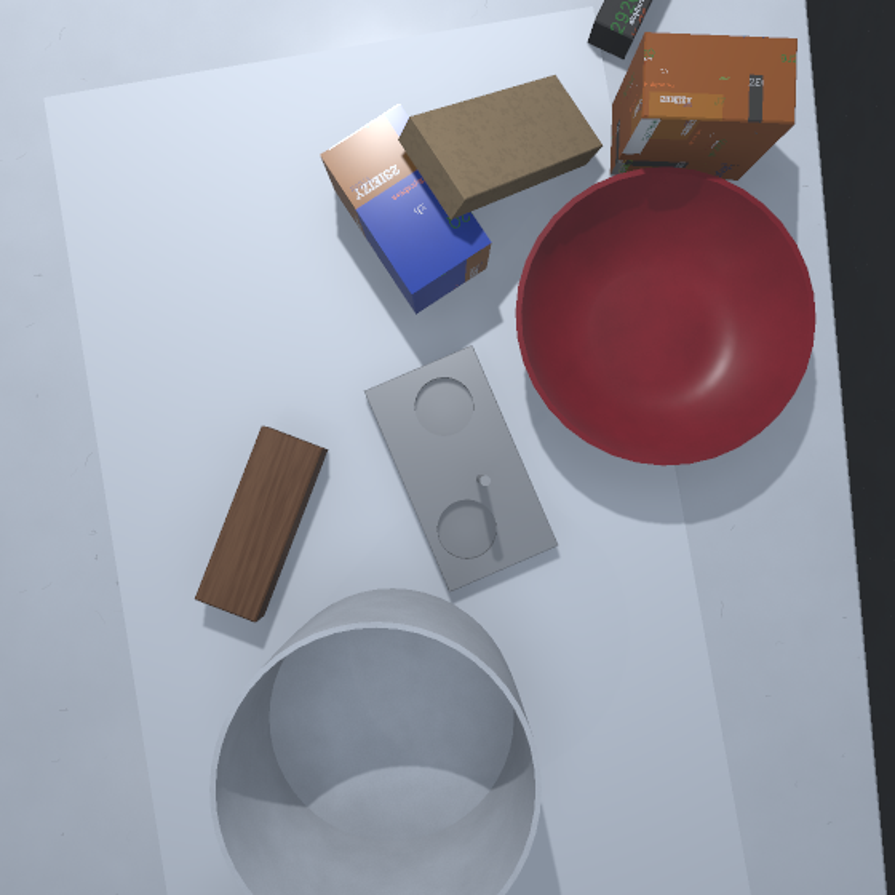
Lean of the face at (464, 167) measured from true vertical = 60 degrees
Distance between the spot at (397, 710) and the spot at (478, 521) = 111 millimetres
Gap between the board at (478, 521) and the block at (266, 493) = 31 millimetres
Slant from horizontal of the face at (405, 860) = 89 degrees
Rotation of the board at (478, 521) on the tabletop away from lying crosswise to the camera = 67 degrees
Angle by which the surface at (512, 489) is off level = 0 degrees
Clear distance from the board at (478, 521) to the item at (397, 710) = 6 millimetres
